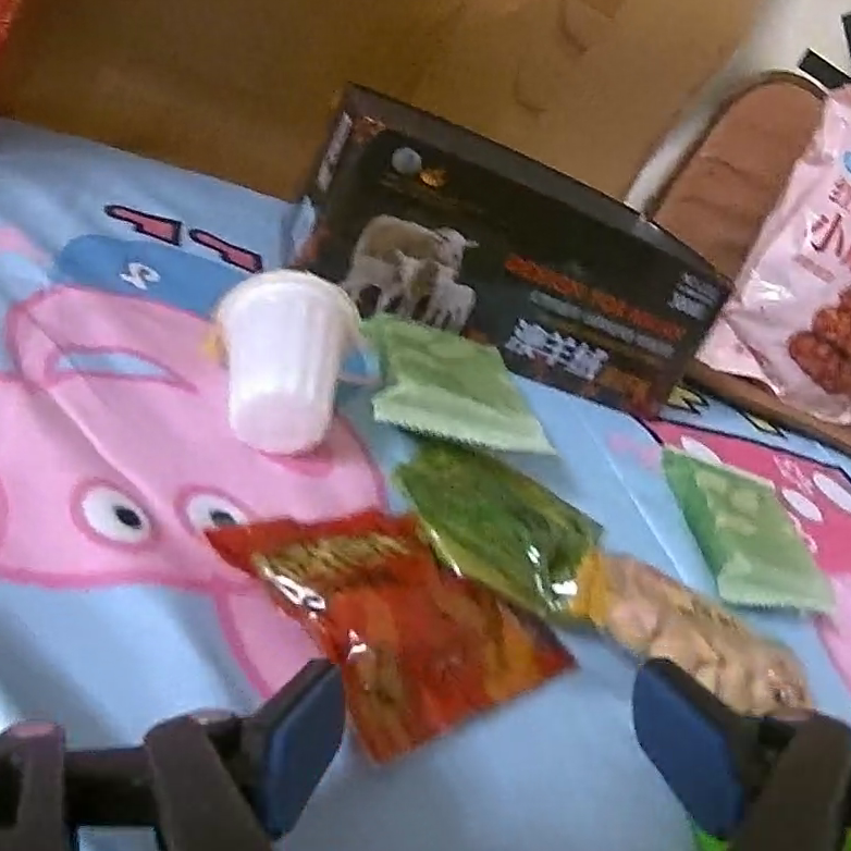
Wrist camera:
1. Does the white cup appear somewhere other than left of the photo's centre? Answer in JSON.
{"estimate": "no"}
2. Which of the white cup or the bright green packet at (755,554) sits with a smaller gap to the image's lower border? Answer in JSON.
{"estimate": "the bright green packet"}
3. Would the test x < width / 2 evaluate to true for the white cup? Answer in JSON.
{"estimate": "yes"}
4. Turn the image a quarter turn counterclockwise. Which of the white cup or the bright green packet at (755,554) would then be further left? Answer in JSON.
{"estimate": "the white cup"}
